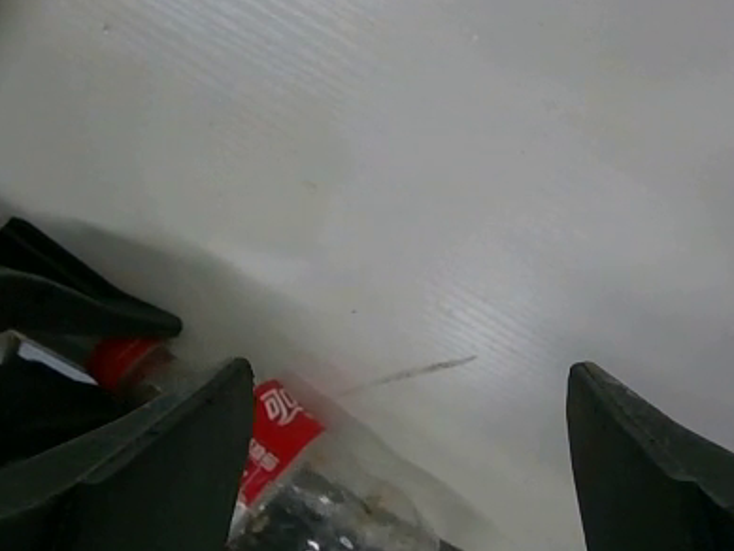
Operator: please estimate depth for the spot at (327, 316)
(Unit: inches) A rough figure will do.
Robot: The camera is 12 inches from the spot at (327, 316).
Operator: please estimate depth for the spot at (340, 80)
(Unit: inches) A rough figure will do.
Robot: The camera is 11 inches from the spot at (340, 80).
Operator: please estimate depth for the spot at (251, 210)
(Unit: inches) A rough figure will do.
Robot: The camera is 12 inches from the spot at (251, 210).
Operator: please estimate depth for the spot at (278, 48)
(Unit: inches) A rough figure will do.
Robot: The camera is 11 inches from the spot at (278, 48).
Operator: please estimate depth for the spot at (38, 91)
(Unit: inches) A rough figure will do.
Robot: The camera is 12 inches from the spot at (38, 91).
Operator: please estimate depth for the spot at (417, 131)
(Unit: inches) A rough figure will do.
Robot: The camera is 11 inches from the spot at (417, 131).
Operator: What distance separates the spot at (682, 108) from the camera in inches? A rough figure will do.
Robot: 10 inches.
Operator: From the spot at (340, 80), how far is the spot at (682, 108) in inches? A rough figure will do.
Robot: Looks like 5 inches.
